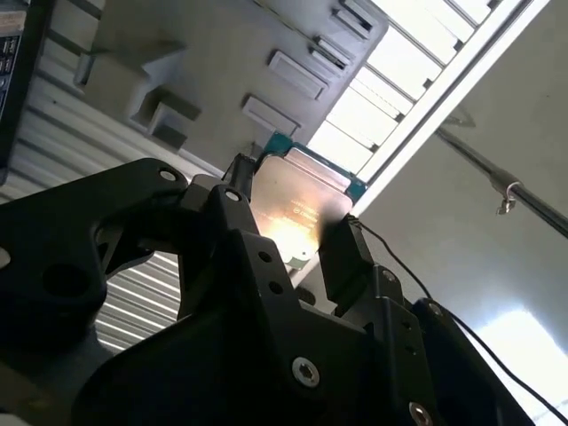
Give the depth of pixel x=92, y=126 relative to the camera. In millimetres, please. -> 360 mm
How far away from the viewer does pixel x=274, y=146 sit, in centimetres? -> 13.3 cm
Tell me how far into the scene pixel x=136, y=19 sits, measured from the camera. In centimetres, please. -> 30.6 cm
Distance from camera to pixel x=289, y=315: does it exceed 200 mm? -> no
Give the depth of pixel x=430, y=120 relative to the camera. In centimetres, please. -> 35.7 cm
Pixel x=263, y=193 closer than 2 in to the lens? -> no
